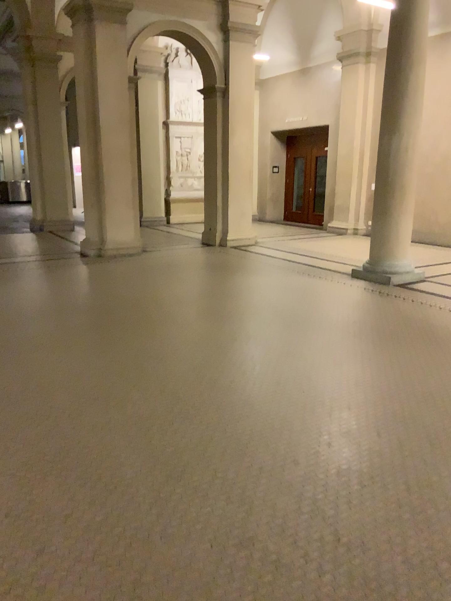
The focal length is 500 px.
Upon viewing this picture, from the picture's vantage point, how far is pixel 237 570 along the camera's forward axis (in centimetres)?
193

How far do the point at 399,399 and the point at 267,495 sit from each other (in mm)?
1419

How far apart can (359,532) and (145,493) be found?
99cm

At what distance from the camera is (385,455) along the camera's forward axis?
271 centimetres

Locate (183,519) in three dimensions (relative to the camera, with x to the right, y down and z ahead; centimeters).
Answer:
(-18, 100, 222)

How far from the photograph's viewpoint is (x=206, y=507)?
2.29 meters

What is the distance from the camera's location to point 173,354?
13.6 ft

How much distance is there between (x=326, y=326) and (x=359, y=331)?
0.32 metres

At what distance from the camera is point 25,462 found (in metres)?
2.62

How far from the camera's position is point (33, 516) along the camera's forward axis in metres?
2.22

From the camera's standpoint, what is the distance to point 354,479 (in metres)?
2.51

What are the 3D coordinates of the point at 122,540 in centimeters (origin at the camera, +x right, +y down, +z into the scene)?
(-43, 103, 209)

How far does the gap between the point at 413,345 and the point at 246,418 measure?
6.67 ft

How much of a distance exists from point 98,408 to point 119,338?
135 cm

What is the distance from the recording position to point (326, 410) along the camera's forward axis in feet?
10.5

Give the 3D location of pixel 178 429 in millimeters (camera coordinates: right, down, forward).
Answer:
(-274, 809, 2977)

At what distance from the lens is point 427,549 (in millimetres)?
2047

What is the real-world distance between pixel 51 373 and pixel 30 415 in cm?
67
